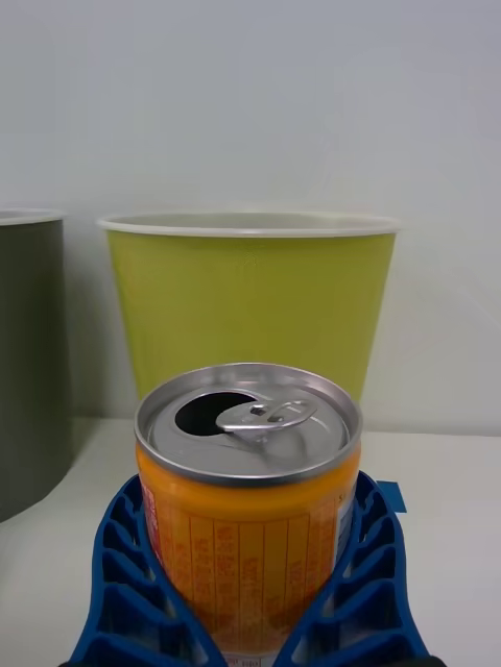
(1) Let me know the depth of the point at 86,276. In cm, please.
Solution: The point at 86,276 sits about 40.5 cm away.
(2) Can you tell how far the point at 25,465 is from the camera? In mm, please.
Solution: It's roughly 319 mm from the lens.
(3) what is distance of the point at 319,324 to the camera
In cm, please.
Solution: 22.1 cm, roughly.
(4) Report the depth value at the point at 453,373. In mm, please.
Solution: Depth: 419 mm.
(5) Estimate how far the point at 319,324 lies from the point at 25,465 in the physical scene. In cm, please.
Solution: Around 25.9 cm.
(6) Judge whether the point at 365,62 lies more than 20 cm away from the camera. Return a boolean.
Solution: true
